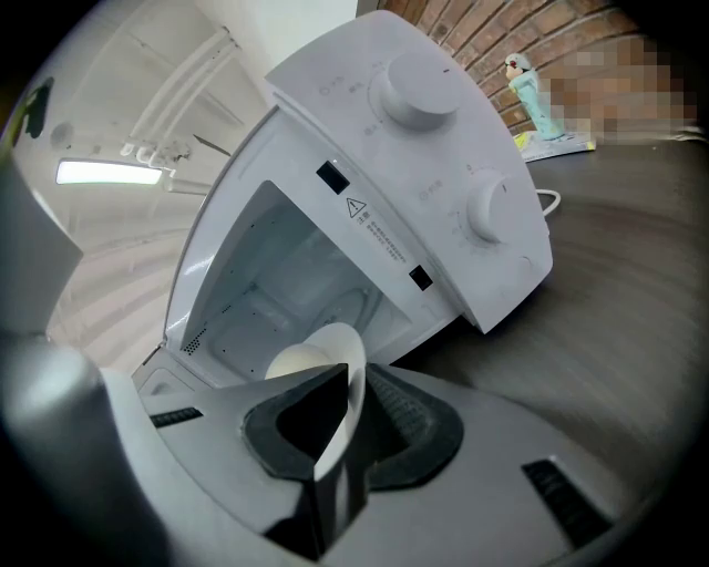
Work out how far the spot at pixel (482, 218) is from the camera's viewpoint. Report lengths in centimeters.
7.3
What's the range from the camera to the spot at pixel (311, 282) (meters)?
0.431
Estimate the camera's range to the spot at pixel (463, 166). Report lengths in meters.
0.072
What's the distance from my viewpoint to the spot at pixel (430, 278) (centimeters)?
13.6
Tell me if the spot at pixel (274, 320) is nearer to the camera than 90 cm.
yes
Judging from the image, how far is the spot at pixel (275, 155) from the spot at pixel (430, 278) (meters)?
0.154
